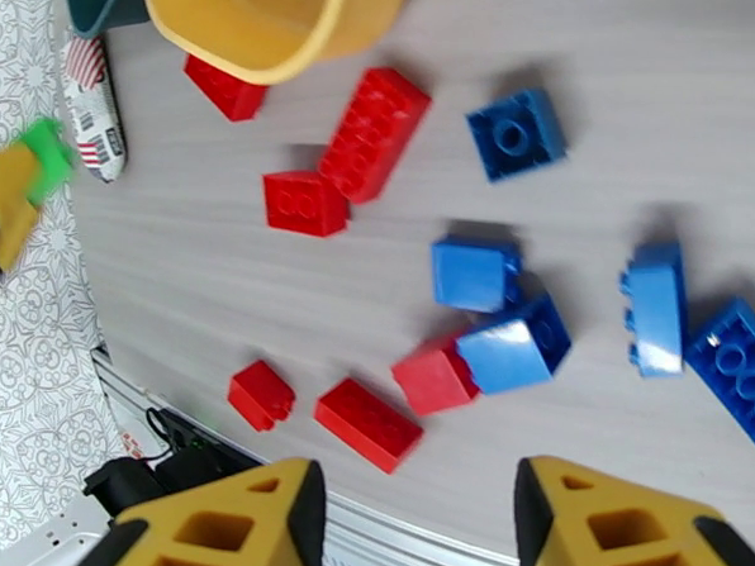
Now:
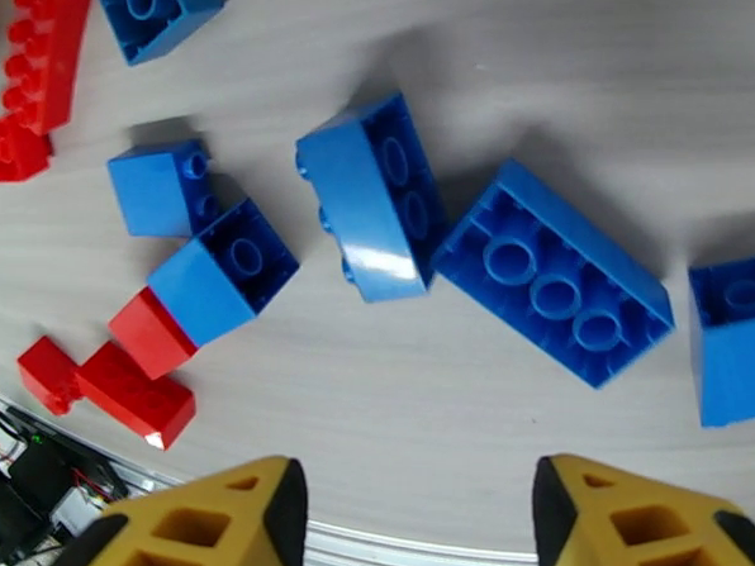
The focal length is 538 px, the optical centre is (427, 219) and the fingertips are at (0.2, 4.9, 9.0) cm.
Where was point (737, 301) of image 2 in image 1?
out of view
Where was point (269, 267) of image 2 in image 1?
[555, 344]
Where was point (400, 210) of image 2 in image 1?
[679, 322]
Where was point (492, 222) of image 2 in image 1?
[722, 334]
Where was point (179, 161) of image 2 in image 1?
[506, 258]
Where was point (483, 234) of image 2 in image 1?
[716, 341]
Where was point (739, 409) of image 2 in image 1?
out of view
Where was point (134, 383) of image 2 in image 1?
[373, 416]
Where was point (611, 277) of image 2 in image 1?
out of view
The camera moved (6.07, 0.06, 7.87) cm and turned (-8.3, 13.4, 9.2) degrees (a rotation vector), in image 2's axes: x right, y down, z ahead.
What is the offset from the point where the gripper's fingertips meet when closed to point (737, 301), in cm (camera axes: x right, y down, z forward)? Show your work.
In image 1: out of view, so can't triangulate
Estimated depth ~ 12.6 cm
Right of the camera ~ 8.5 cm
Down from the camera ~ 2.3 cm
From the fingertips = (right, down, depth) - fingertips = (8.5, 2.3, 12.6) - (0.2, 4.9, 9.0) = (8.3, -2.6, 3.6) cm
Would the fingertips close on that exact spot? no
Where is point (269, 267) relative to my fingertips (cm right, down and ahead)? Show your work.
In image 1: (555, 344)
Lens distortion: too large to triangulate
Estimated depth ~ 17.8 cm
Right of the camera ~ -5.4 cm
Down from the camera ~ 1.7 cm
From the fingertips = (right, down, depth) - fingertips = (-5.4, 1.7, 17.8) - (0.2, 4.9, 9.0) = (-5.6, -3.2, 8.8) cm
Would the fingertips close on that exact spot? no
